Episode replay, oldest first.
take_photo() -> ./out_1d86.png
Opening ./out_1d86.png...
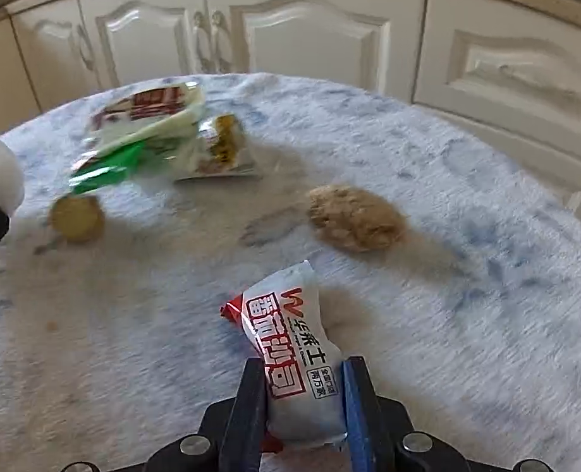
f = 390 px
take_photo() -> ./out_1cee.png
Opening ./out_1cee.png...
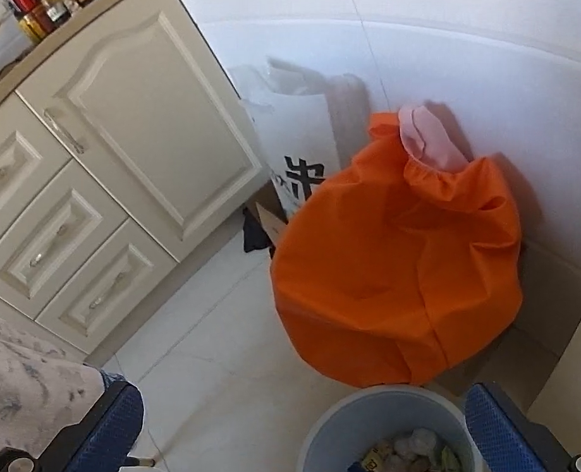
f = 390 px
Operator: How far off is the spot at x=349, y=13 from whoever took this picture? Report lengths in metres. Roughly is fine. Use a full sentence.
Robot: The spot at x=349, y=13 lies at roughly 0.45 m from the camera.
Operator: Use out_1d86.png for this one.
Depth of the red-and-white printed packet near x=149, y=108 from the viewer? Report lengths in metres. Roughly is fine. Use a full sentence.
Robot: The distance between the lens and the red-and-white printed packet near x=149, y=108 is 0.19 m.
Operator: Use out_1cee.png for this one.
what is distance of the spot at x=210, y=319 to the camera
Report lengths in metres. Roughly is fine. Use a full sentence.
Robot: The range from the camera to the spot at x=210, y=319 is 1.04 m.
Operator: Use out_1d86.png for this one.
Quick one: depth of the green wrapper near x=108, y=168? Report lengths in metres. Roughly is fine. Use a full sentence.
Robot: The camera is separated from the green wrapper near x=108, y=168 by 0.16 m.
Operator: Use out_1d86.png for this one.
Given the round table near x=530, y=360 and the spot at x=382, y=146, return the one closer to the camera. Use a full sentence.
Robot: The nearer to the camera, of the round table near x=530, y=360 and the spot at x=382, y=146, is the round table near x=530, y=360.
